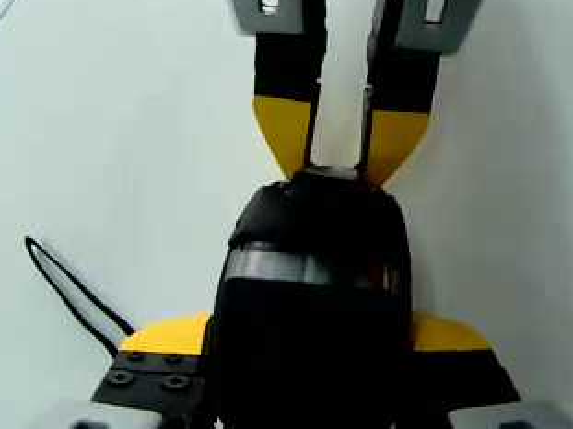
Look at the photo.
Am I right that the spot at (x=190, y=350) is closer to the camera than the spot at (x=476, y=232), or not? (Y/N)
Y
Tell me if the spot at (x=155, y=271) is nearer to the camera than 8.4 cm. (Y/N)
N
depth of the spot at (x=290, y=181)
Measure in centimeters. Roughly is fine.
Around 10 cm.
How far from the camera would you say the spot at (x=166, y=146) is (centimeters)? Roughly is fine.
19 cm.
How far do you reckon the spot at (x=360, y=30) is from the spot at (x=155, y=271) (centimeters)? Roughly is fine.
About 17 cm.
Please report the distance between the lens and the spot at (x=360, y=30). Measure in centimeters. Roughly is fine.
I'd say 20 cm.
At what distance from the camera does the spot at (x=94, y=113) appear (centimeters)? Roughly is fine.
Roughly 20 cm.
